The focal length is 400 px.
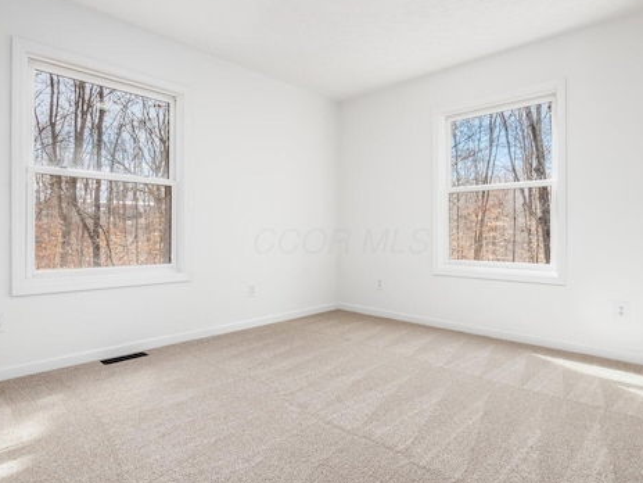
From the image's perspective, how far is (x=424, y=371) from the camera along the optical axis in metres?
2.72

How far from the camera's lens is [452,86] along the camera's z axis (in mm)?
3816

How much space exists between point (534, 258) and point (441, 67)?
200 cm

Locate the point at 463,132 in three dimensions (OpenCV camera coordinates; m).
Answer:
(1.42, -1.09, 3.92)

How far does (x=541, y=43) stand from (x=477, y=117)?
2.57 ft

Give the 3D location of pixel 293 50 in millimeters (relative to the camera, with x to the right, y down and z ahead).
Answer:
(-243, -1679, 3530)

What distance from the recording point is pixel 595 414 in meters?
2.03

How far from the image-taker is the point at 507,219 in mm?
3614

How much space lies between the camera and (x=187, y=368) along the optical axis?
111 inches

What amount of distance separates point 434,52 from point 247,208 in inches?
88.4

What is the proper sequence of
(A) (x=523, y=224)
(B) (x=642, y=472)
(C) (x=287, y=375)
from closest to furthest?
(B) (x=642, y=472), (C) (x=287, y=375), (A) (x=523, y=224)

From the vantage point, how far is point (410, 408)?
2.15 m

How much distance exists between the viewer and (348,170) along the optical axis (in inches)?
190

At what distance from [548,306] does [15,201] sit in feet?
13.0

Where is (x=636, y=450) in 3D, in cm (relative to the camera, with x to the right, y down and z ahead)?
(138, 91, 168)

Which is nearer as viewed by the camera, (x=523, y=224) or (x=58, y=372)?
(x=58, y=372)

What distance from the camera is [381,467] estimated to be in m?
1.62

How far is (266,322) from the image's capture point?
4.14 m

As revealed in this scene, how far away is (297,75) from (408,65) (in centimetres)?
112

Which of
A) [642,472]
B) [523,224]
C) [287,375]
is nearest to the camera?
[642,472]

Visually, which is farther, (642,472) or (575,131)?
(575,131)

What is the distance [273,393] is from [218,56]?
9.75 ft
